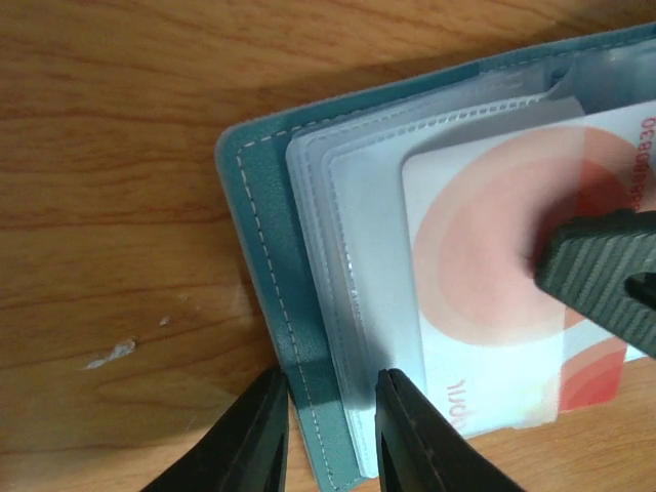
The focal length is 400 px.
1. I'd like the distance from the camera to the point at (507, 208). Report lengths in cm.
Somewhere near 8.2 centimetres.
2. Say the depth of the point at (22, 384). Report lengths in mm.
The camera is 72 millimetres from the point at (22, 384).
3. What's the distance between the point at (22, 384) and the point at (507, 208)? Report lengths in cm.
I'd say 9.9 centimetres.
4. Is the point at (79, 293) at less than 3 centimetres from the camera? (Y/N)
N.
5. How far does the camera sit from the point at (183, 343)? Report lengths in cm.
I'd estimate 8.2 centimetres.
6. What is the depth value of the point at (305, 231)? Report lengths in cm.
Around 7.6 centimetres.
